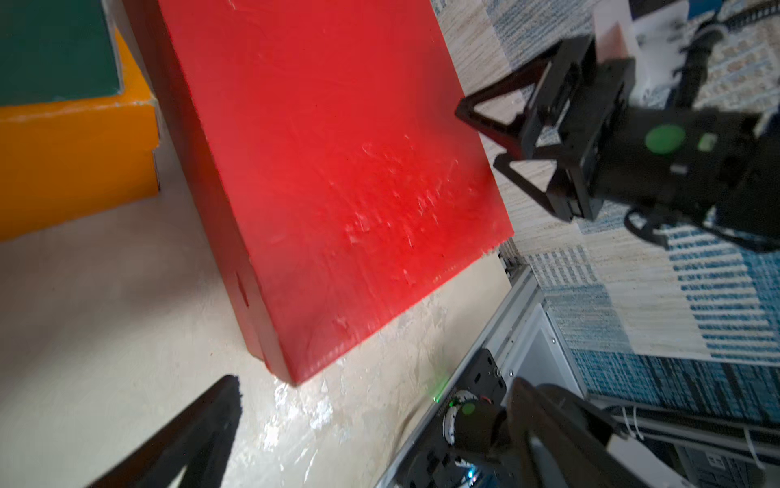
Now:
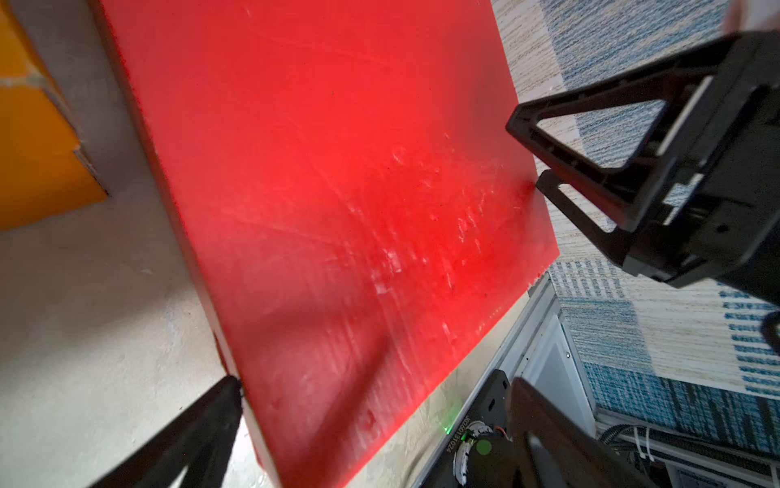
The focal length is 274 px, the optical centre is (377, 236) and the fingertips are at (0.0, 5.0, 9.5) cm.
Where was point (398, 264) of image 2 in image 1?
[367, 224]
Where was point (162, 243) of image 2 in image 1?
[196, 227]
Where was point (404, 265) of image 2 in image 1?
[372, 225]
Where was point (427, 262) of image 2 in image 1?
[391, 226]
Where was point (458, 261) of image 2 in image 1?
[418, 228]
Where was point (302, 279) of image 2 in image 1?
[296, 224]
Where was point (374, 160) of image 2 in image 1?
[349, 152]
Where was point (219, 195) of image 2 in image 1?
[245, 169]
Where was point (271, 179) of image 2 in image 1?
[277, 162]
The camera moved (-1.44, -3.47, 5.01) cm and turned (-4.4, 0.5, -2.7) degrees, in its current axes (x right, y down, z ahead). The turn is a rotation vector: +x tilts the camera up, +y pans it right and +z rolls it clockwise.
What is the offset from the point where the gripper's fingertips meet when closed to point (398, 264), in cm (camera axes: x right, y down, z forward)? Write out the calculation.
Same point in image 1: (367, 224)
Lens distortion: small
Without the rotation = (367, 224) rotated by (4.4, -0.5, 2.7) degrees = (366, 202)
Disparity in y = 202 − 264 = -62 px
Pixels from centre = 202 − 236 = -34 px
Depth = (focal length × move down − pixels from centre × move ahead) / disparity = (274 × (-3.47) − (-34) × 5.01) / (-62) = (-950.78 − (-170.34)) / (-62) = -780.44 / (-62) = 12.6 cm
Right of the camera = (x − centre x) × depth / focal length = (398 − 377) × 12.6 / 274 = 1.0 cm
Down from the camera = (y − centre y) × depth / focal length = (264 − 236) × 12.6 / 274 = 1.3 cm
Offset = (right, down, depth) − fingertips = (1.0, 1.3, 12.6) − (0.0, 5.0, 9.5) = (1.0, -3.7, 3.1) cm
If I closed now, would that point be between the fingertips? no
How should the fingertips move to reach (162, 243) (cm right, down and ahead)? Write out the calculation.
Same point in image 1: (196, 227)
Lens distortion: small
Without the rotation = (196, 227) rotated by (4.4, -0.5, 2.7) degrees = (192, 197)
Disparity in y = 197 − 243 = -46 px
Pixels from centre = 197 − 236 = -39 px
Depth = (focal length × move down − pixels from centre × move ahead) / disparity = (274 × (-3.47) − (-39) × 5.01) / (-46) = (-950.78 − (-195.39)) / (-46) = -755.39 / (-46) = 16.4 cm
Right of the camera = (x − centre x) × depth / focal length = (162 − 377) × 16.4 / 274 = -12.9 cm
Down from the camera = (y − centre y) × depth / focal length = (243 − 236) × 16.4 / 274 = 0.4 cm
Offset = (right, down, depth) − fingertips = (-12.9, 0.4, 16.4) − (0.0, 5.0, 9.5) = (-12.9, -4.6, 6.9) cm
If I closed now, would that point be between the fingertips? no
